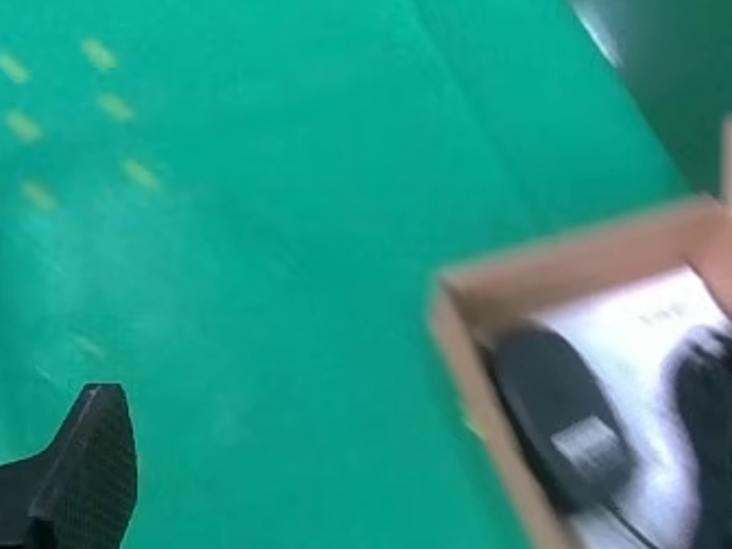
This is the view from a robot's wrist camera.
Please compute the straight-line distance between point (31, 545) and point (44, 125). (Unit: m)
0.55 metres
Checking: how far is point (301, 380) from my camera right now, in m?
0.52 metres
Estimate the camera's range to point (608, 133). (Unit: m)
0.65 metres
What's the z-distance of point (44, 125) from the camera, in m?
0.62 metres
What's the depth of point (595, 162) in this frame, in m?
0.63 metres
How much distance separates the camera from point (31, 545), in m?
0.11 metres
